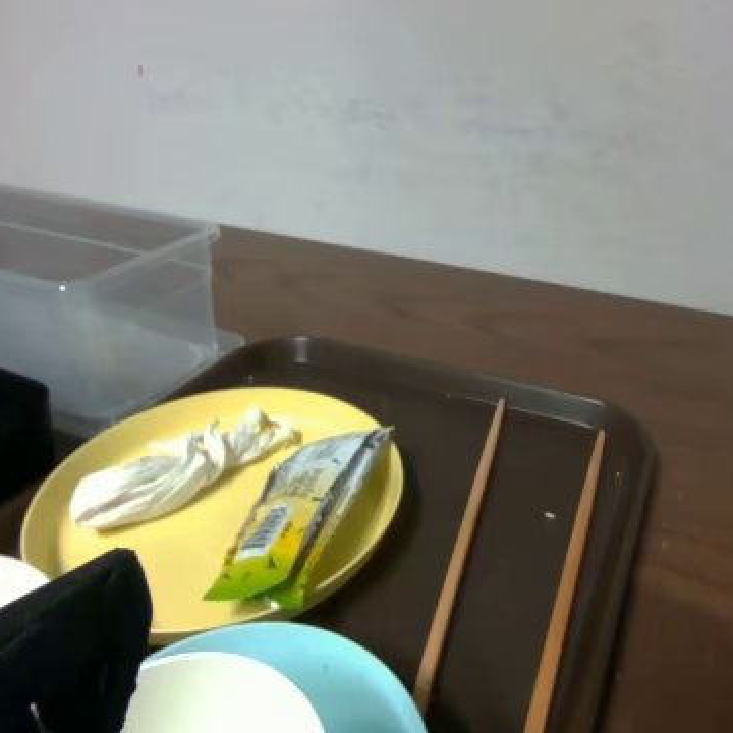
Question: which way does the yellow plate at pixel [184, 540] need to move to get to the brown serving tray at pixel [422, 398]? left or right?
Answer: right

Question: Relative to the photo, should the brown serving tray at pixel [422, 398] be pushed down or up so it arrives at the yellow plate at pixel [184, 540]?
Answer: down

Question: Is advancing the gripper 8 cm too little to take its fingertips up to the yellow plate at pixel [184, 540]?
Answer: Yes.

